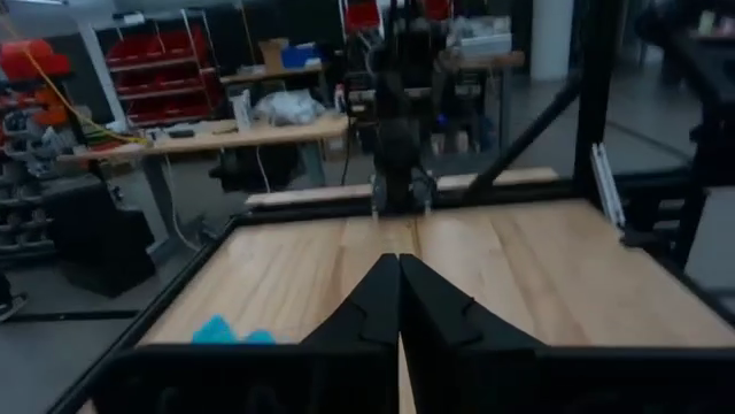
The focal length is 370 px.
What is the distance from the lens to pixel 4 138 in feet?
7.680

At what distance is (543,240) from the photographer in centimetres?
63.5

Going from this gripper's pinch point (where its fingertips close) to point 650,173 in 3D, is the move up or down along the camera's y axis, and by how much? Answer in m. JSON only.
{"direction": "up", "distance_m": 0.095}

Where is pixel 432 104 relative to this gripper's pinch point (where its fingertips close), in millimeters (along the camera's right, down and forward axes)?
(70, -158, 375)

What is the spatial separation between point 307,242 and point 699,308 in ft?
1.966

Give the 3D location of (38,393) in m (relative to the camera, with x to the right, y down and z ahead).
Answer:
(-1.496, 0.825, 1.662)

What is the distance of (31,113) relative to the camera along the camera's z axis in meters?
2.334

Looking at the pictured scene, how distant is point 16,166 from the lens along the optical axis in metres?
2.402

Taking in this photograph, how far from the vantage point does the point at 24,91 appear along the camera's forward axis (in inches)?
90.84

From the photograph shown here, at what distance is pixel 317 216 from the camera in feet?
2.692

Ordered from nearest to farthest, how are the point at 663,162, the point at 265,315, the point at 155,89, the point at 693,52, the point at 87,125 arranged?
the point at 265,315 < the point at 693,52 < the point at 87,125 < the point at 663,162 < the point at 155,89

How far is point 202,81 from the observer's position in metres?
4.039

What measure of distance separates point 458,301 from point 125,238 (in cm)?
271.0

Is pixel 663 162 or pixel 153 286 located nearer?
pixel 153 286

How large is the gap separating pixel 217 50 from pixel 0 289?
3129 millimetres

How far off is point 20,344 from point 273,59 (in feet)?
10.506

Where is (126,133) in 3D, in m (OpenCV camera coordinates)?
(-1.561, -0.491, 2.360)

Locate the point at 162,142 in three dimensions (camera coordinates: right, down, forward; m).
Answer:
(-1.231, -0.405, 2.184)

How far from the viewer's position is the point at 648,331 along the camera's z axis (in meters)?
0.433

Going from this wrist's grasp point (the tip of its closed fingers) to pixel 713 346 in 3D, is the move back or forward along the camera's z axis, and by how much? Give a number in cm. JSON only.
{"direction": "forward", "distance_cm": 30.1}

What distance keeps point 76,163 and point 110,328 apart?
1097mm

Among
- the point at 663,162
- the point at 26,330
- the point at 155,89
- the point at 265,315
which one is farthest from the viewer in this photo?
the point at 155,89

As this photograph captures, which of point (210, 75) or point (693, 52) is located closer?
point (693, 52)

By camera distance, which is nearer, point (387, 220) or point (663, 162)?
point (387, 220)

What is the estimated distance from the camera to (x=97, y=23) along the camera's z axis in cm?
415.4

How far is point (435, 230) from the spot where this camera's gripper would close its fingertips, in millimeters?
614

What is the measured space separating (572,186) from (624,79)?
233.88 inches
